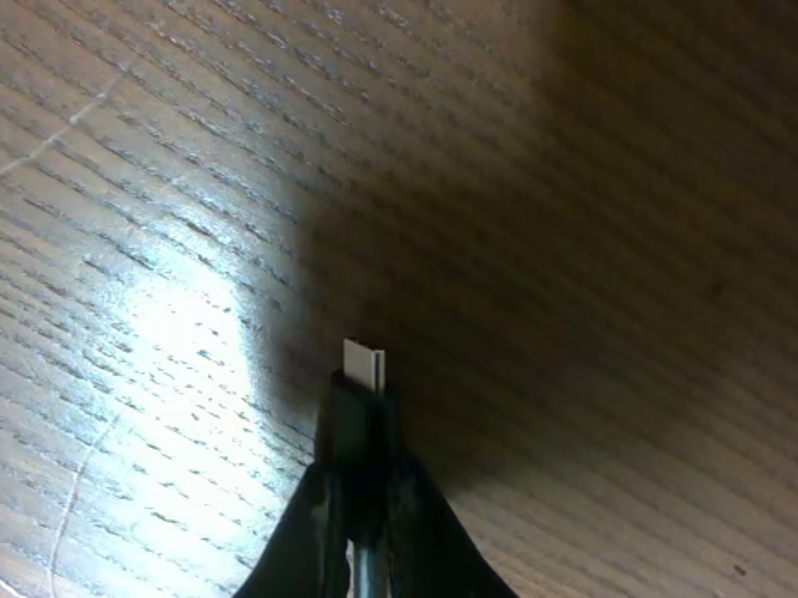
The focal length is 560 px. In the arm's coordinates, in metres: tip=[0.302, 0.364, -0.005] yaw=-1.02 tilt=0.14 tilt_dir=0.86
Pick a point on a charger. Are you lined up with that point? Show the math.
Charger: pixel (357, 410)
Going straight down, the gripper lands at: (348, 494)
Error right in the image ≈ 0.001 m
Error up in the image ≈ 0.019 m
Image right, in the arm's axes = (cos(yaw), sin(yaw)) = (cos(-1.02), sin(-1.02)) = (0.523, -0.852)
Image up, in the arm's axes = (-sin(yaw), cos(yaw)) = (0.852, 0.523)
Move = error right × image right + error up × image up = 0.001 × (0.523, -0.852) + 0.019 × (0.852, 0.523) = (0.017, 0.009) m
Target = tip + move = (0.302, 0.364) + (0.017, 0.009) = (0.319, 0.373) m
Length of the move = √(0.017² + 0.009²) = 0.019 m
Lined up (within 0.02 m)? 0.019 < 0.02, so yes
